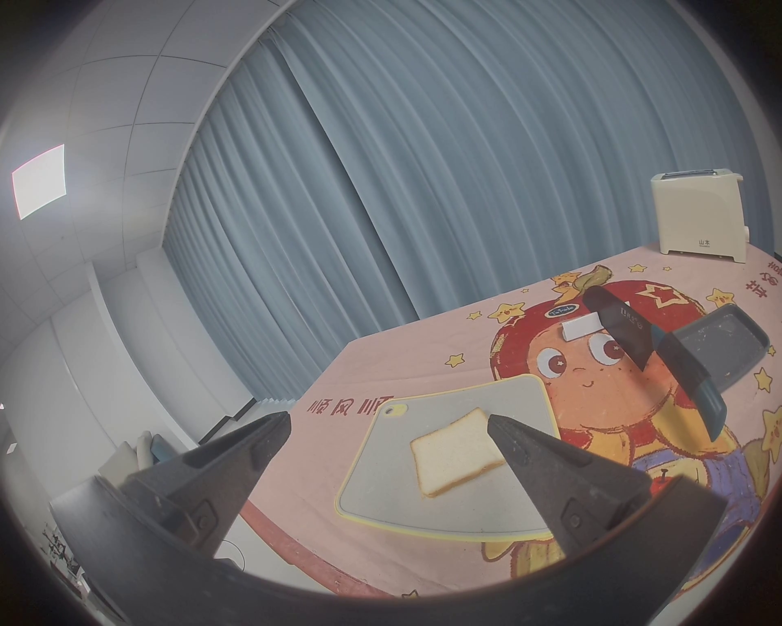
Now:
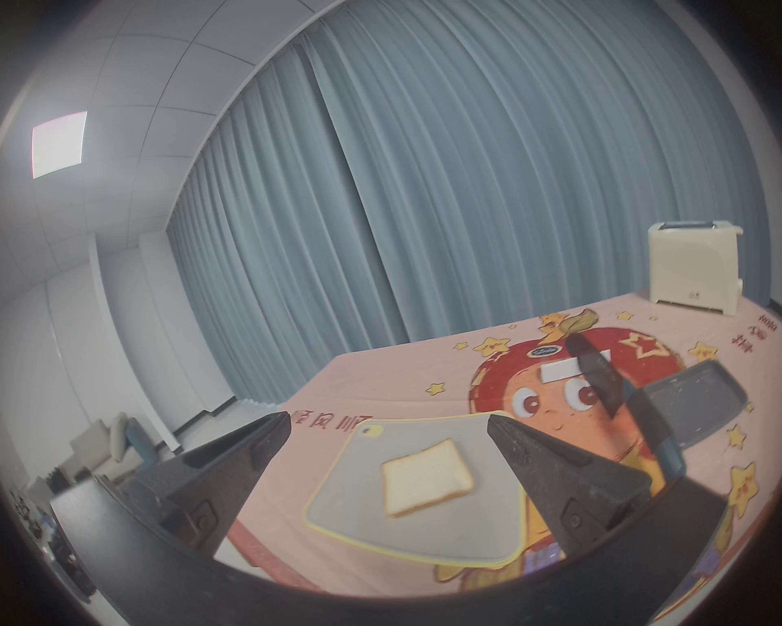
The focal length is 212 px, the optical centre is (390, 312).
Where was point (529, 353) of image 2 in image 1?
[547, 314]
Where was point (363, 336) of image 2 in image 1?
[372, 320]
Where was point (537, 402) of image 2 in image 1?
[562, 361]
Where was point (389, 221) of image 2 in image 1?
[385, 201]
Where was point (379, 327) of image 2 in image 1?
[387, 310]
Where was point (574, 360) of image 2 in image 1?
[595, 315]
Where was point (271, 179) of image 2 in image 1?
[259, 177]
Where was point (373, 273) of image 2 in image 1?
[375, 256]
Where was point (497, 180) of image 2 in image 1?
[490, 146]
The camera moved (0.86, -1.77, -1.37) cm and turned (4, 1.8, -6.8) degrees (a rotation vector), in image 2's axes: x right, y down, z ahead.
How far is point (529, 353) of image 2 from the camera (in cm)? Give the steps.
In image 1: (547, 314)
Lens distortion: too large to triangulate
Estimated depth ≈ 35.9 cm
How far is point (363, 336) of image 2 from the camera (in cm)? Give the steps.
In image 1: (372, 320)
Lens distortion: small
Without the rotation = (372, 320) rotated by (-4, -1.8, 6.8) degrees = (363, 332)
Shift in y = 332 - 336 = -4 px, too small to triangulate
Estimated depth ≈ 128.3 cm
